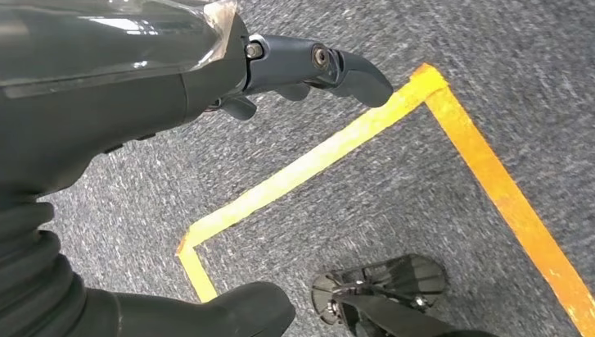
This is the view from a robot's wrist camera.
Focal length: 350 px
Question: what is distance between point (x=360, y=163) and point (x=186, y=224)
[a] 3.7 centimetres [b] 14.7 centimetres [c] 7.3 centimetres
Answer: [b] 14.7 centimetres

Question: what is distance between point (x=245, y=199) and point (x=322, y=2)
[a] 23.6 centimetres [b] 14.4 centimetres
Answer: [b] 14.4 centimetres

Question: what is distance between point (x=251, y=207) and point (x=173, y=258)
[a] 17.7 centimetres [b] 8.5 centimetres
Answer: [b] 8.5 centimetres

Question: Estimate the camera's range to point (x=186, y=224).
[a] 7.2 centimetres [b] 3.7 centimetres [c] 14.2 centimetres [d] 28.0 centimetres
Answer: [d] 28.0 centimetres

Question: Assess if point (x=360, y=163) is at a larger distance from the camera than point (x=173, y=258).
[a] Yes [b] No
Answer: [b] No

Question: Say the depth of point (x=322, y=2).
[a] 23.3 centimetres [b] 13.0 centimetres
Answer: [a] 23.3 centimetres

Question: Estimate depth: point (x=251, y=207).
[a] 17.4 centimetres [b] 26.0 centimetres
Answer: [b] 26.0 centimetres

Question: How far away from the viewer does point (x=245, y=199) sit?
[a] 46.2 centimetres [b] 81.9 centimetres [c] 26.1 centimetres [d] 14.7 centimetres
Answer: [c] 26.1 centimetres

